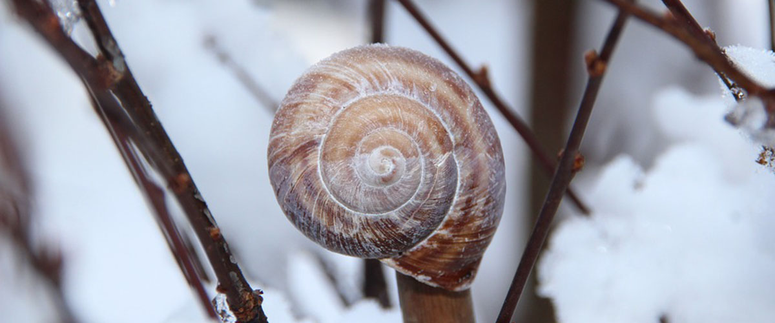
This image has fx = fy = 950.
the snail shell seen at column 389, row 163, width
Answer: About 3.5 cm
